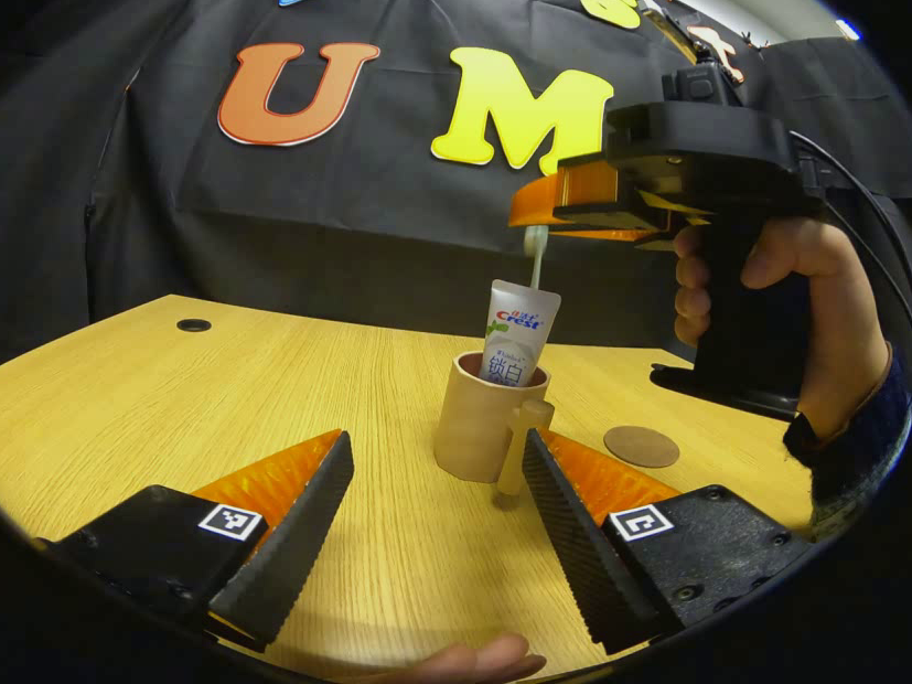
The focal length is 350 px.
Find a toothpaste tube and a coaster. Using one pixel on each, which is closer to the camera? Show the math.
Toothpaste tube: pixel (518, 333), depth ~ 20.7 cm
Coaster: pixel (641, 446), depth ~ 29.0 cm
Comparison: 20.7 < 29.0
Answer: toothpaste tube
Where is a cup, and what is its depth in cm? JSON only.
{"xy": [480, 430], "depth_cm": 22.1}
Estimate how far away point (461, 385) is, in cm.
22.6
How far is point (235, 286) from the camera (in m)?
0.54
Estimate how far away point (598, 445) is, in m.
0.29
